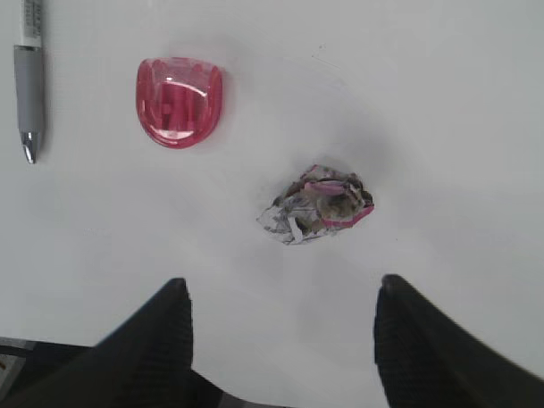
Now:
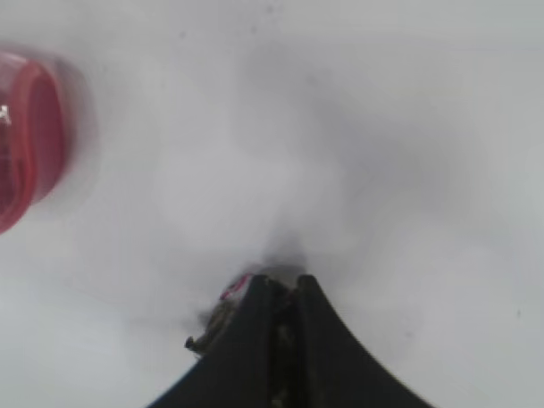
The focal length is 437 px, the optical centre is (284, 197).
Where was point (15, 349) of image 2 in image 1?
[169, 233]
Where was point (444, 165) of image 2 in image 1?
[408, 125]
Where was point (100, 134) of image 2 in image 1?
[234, 106]
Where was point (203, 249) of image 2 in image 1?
[278, 172]
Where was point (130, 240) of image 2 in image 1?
[241, 165]
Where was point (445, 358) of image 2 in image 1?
[420, 254]
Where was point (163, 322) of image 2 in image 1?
[252, 219]
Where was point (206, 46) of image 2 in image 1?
[289, 63]
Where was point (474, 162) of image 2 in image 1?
[424, 124]
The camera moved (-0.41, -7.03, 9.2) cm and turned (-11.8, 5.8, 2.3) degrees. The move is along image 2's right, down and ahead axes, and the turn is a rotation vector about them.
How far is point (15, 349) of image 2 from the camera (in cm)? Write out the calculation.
Same point in image 1: (169, 233)
Lens distortion: small
With the camera's turn undone = (169, 233) rotated by (11.8, -5.8, -2.3) degrees = (119, 148)
Disparity in y = 148 − 349 = -201 px
Pixels from centre = 148 − 197 = -49 px
Depth = (focal length × move down − pixels from centre × move ahead) ÷ disparity = (437 × (-7.03) − (-49) × 9.2) ÷ (-201) = (-3072.11 − (-450.8)) ÷ (-201) = -2621.31 ÷ (-201) = 13.0 cm
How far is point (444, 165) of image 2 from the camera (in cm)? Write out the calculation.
Same point in image 1: (408, 125)
Lens distortion: small
With the camera's turn undone = (408, 125) rotated by (11.8, -5.8, -2.3) degrees = (362, 26)
Disparity in y = 26 − 165 = -139 px
Pixels from centre = 26 − 197 = -171 px
Depth = (focal length × move down − pixels from centre × move ahead) ÷ disparity = (437 × (-7.03) − (-171) × 9.2) ÷ (-139) = (-3072.11 − (-1573.2)) ÷ (-139) = -1498.91 ÷ (-139) = 10.8 cm
